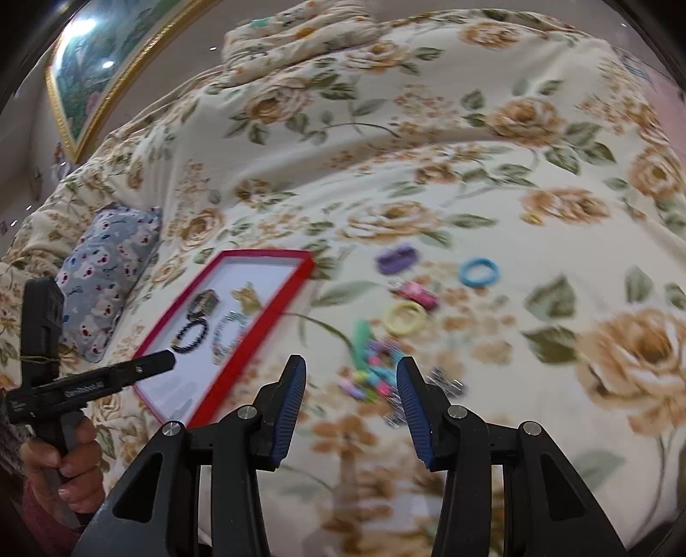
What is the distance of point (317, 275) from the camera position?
1.150 ft

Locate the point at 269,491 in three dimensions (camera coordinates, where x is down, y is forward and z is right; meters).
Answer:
(0.146, 0.148, -0.058)

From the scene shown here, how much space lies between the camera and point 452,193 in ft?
1.232

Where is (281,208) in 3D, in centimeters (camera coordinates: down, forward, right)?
(-19.3, 56.1, -15.2)

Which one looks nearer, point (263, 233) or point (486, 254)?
point (486, 254)

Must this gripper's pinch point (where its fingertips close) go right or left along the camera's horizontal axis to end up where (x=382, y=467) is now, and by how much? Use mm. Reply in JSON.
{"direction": "right", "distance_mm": 21}

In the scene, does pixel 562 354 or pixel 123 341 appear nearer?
pixel 562 354

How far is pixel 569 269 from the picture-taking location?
0.202 m

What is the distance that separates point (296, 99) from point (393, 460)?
26.78 inches

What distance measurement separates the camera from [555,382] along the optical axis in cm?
13.9

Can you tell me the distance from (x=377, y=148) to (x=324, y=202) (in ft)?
0.597

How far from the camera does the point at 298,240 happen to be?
43.6 centimetres

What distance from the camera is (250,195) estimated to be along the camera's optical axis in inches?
23.99

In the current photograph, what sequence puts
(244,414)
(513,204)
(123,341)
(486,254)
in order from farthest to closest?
(123,341)
(513,204)
(486,254)
(244,414)

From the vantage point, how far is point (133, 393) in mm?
308

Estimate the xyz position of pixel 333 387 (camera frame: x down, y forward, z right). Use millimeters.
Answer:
(79, 212, -13)

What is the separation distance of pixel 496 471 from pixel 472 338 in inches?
4.49

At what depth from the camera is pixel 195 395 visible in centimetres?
25.6

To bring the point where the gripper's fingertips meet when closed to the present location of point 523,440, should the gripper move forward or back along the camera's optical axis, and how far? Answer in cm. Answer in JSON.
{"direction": "back", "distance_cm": 7.1}

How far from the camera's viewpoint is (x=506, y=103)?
0.381 metres

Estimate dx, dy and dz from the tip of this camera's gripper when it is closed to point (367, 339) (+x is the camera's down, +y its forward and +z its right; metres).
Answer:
(0.002, 0.090, 0.015)

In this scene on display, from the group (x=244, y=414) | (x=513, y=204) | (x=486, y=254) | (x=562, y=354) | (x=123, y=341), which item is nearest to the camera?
(x=244, y=414)

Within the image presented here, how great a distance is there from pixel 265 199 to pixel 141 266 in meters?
0.494

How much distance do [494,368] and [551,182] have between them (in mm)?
366

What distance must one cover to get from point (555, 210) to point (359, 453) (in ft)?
1.232

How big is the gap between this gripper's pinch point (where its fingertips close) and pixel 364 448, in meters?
0.079
